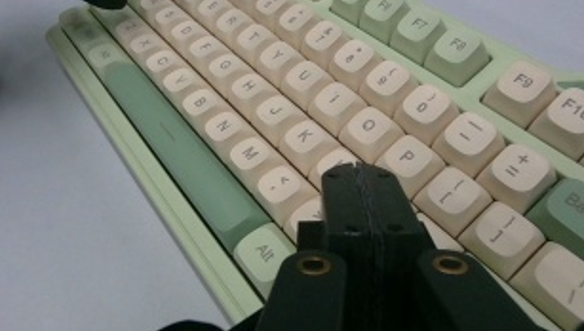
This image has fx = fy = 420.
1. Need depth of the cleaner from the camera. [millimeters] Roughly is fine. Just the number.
Can't see any cleaner.
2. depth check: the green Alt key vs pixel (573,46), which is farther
pixel (573,46)
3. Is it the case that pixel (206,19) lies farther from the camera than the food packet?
Food packet not visible.
